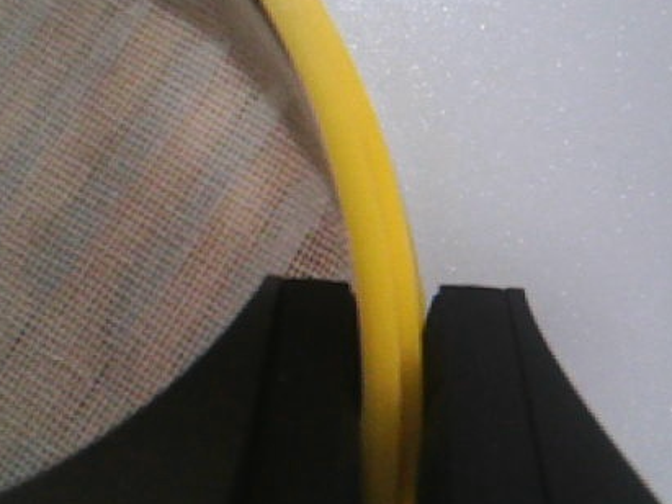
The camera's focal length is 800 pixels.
Query: Is the surface at (597, 267) out past 9.2in from the camera?
Result: no
Query: Please estimate how far the surface at (67, 18) lies from the surface at (630, 478). Use inches. Just the number.
Result: 4.8
Query: Depth check: is the surface at (26, 238) in front of the surface at (630, 478) from the camera's point of view?
Result: no
Query: Q: distance between the surface at (26, 238) and the surface at (376, 33) (inches)? Just the number.
Result: 3.2
Query: Say which is more distant from the camera: the surface at (376, 33) or the surface at (556, 424).
Result: surface at (376, 33)
Query: Check: the surface at (67, 18) nearer than 3in to camera?
Result: no
